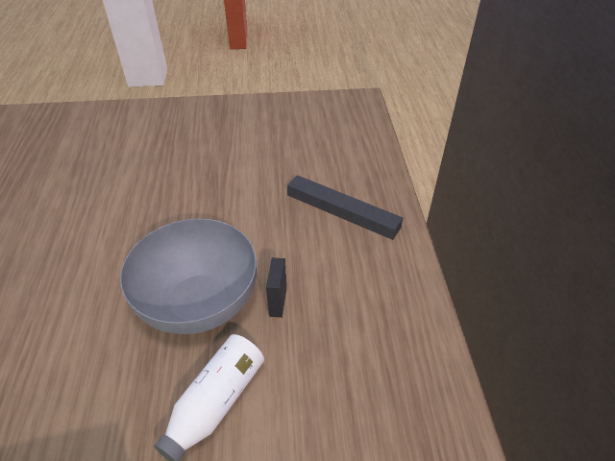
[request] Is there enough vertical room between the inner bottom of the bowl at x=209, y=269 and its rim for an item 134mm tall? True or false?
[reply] false
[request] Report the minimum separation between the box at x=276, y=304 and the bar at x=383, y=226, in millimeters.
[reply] 156mm
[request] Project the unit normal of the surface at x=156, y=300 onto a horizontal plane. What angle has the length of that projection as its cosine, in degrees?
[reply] 56 degrees
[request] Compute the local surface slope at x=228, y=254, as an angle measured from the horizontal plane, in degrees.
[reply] 47 degrees
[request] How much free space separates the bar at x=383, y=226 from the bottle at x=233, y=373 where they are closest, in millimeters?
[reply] 270mm
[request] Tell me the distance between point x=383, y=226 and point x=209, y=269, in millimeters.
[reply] 258mm
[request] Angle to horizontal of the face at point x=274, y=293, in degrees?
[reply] 90 degrees
